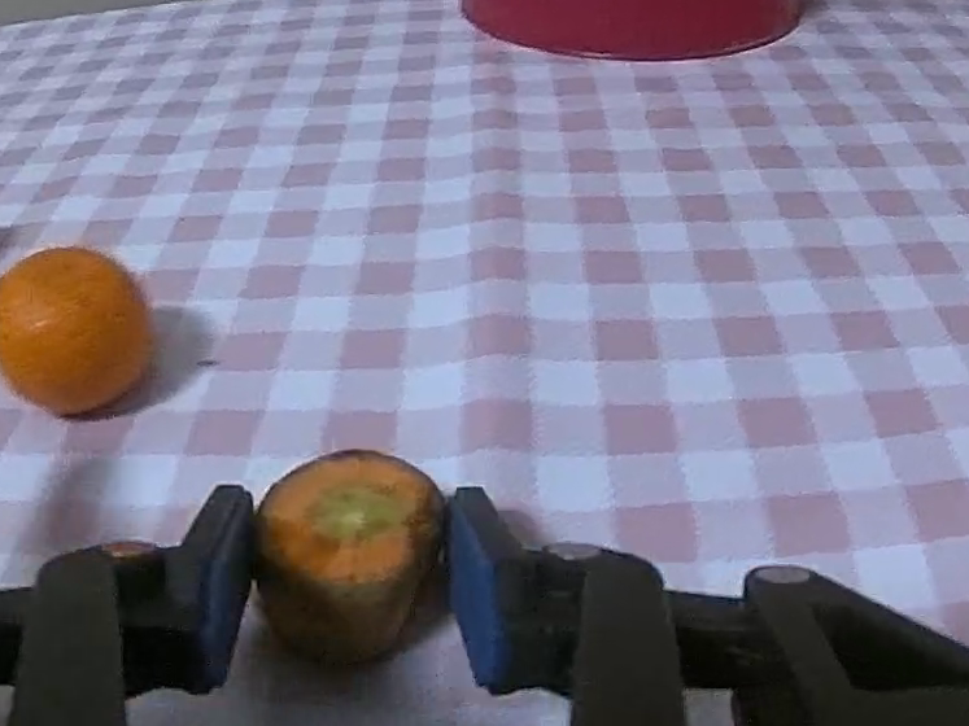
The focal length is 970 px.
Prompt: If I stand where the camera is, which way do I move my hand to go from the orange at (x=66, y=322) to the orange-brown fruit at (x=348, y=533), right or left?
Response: Right

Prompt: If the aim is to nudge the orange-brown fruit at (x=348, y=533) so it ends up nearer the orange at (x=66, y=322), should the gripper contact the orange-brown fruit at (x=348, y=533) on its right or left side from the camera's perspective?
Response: Right

